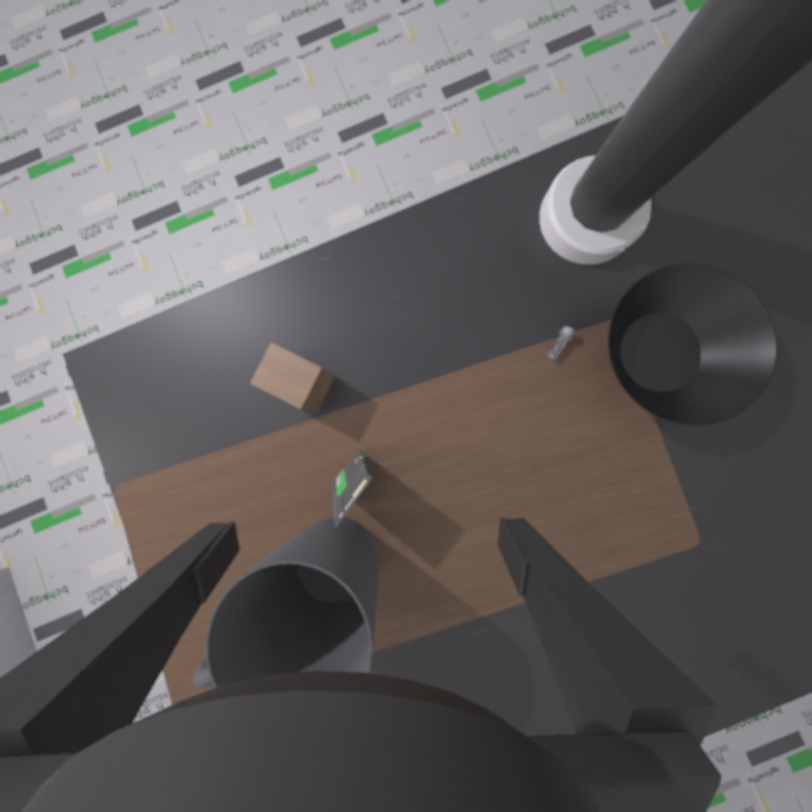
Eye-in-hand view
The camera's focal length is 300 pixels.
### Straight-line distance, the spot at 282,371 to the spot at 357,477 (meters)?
0.103 m.

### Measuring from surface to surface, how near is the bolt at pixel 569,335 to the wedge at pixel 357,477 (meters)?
0.180 m.

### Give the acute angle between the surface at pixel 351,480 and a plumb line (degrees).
21°.

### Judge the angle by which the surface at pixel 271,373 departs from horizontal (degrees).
0°.

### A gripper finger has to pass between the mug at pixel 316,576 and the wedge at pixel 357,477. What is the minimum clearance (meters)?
0.009 m.

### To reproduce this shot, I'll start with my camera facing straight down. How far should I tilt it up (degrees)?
3°.

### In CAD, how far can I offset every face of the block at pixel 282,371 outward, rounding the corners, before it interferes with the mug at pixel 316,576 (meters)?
0.093 m.

